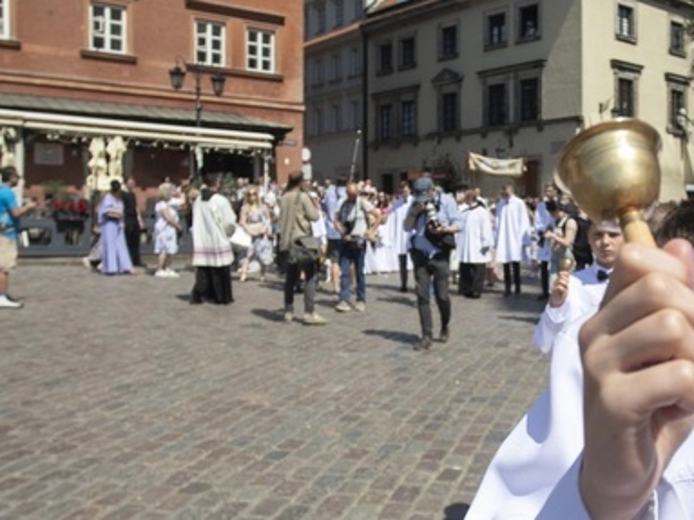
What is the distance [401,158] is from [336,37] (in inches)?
355

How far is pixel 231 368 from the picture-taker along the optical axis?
27.8 ft

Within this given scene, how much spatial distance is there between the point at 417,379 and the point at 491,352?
5.86 ft

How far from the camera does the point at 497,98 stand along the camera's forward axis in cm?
3950

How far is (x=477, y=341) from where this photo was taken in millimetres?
10240

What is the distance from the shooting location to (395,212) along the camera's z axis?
60.5 ft

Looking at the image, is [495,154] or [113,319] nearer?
[113,319]

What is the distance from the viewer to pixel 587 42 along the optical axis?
3462 cm

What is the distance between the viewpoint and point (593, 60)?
115 feet

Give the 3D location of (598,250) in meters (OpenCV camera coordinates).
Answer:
(1.30, -0.05, 4.19)

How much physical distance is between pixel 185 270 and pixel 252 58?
619 inches

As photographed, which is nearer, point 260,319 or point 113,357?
point 113,357

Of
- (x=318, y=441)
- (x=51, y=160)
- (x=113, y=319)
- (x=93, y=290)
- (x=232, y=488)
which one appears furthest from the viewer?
(x=51, y=160)

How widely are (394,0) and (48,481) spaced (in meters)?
43.4

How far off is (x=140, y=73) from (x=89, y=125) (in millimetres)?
4224

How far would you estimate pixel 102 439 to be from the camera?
6.00m

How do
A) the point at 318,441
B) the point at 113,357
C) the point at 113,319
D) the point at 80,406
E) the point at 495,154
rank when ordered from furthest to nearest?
the point at 495,154, the point at 113,319, the point at 113,357, the point at 80,406, the point at 318,441

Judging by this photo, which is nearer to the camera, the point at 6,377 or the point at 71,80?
the point at 6,377

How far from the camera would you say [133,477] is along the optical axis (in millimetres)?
5165

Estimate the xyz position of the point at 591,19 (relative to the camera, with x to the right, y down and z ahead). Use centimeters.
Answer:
(1043, -1031, 3478)

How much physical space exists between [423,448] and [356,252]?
696 cm

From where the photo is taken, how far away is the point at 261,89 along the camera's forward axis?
33.3 m

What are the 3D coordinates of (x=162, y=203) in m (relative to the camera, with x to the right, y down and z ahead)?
(-3.96, -1.22, 18.68)
